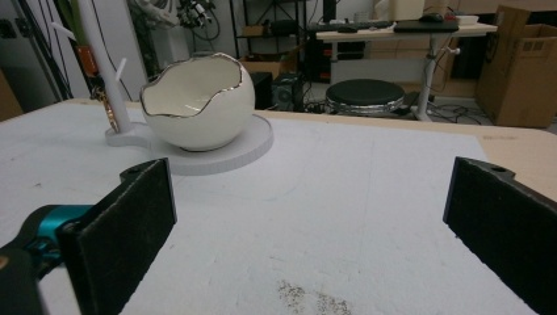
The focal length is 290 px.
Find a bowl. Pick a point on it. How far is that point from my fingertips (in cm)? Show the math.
Where the fingertips would meet: at (300, 173), depth ≈ 11.2 cm
Bowl: at (197, 100), depth ≈ 38.9 cm
Ahead = object depth - fingertip depth = 38.9 - 11.2 = 27.7 cm
Right of the fingertips ≈ -11.8 cm
Down from the fingertips ≈ -8.4 cm
Distance = √(ahead² + right² + down²) = √(27.7² + (-11.8)² + (-8.4)²) = 31.3 cm
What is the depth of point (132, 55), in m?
2.14
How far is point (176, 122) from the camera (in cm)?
30.3
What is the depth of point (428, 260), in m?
0.21
